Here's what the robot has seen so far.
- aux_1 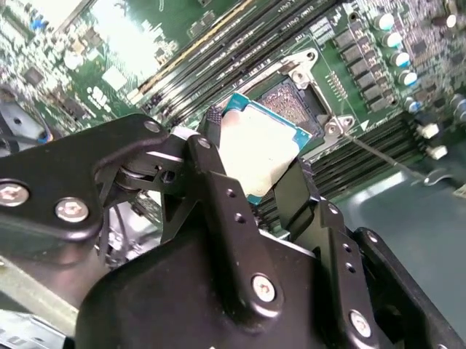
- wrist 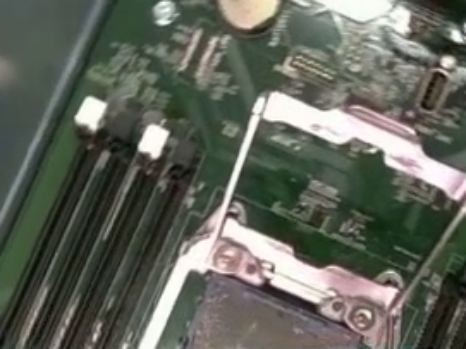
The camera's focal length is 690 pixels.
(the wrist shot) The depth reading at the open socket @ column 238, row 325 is 0.22 meters.
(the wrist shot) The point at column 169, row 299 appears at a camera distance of 0.22 meters.
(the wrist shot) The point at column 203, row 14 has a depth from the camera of 0.23 meters.
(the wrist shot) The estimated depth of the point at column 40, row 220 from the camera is 0.23 meters.
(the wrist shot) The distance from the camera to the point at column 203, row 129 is 0.22 meters.
